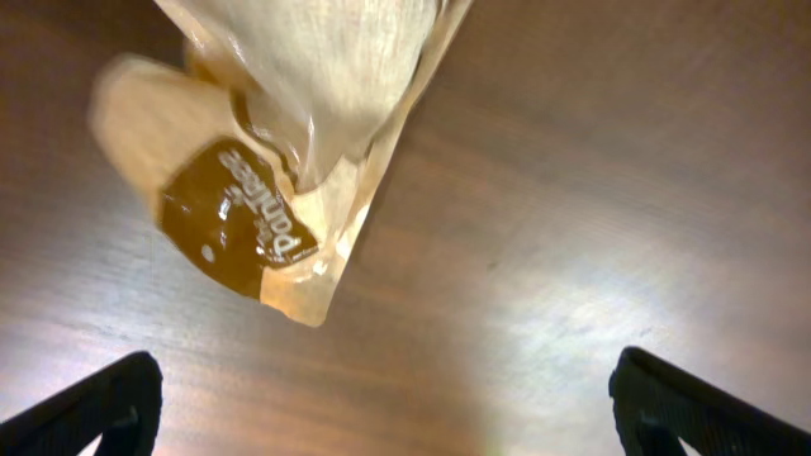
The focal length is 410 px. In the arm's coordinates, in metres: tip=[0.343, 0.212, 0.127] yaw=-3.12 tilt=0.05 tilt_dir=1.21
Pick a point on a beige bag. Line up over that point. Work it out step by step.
Beige bag: at (249, 141)
Going straight down, the gripper lands at: (411, 163)
Offset right in the image ~ -0.067 m
Offset up in the image ~ 0.025 m
Image right, in the arm's axes = (cos(yaw), sin(yaw)) = (cos(-3.12), sin(-3.12)) = (-1.000, -0.022)
Image up, in the arm's axes = (-sin(yaw), cos(yaw)) = (0.022, -1.000)
Move = offset right * image right + offset up * image up = -0.067 * (-1.000, -0.022) + 0.025 * (0.022, -1.000) = (0.068, -0.024) m
Goal = tip + move = (0.343, 0.212) + (0.068, -0.024) = (0.411, 0.188) m
Distance to move = sqrt(0.068**2 + (-0.024)**2) = 0.072 m
Lined up before the move (within 0.02 m)? 0.072 >= 0.02, so no
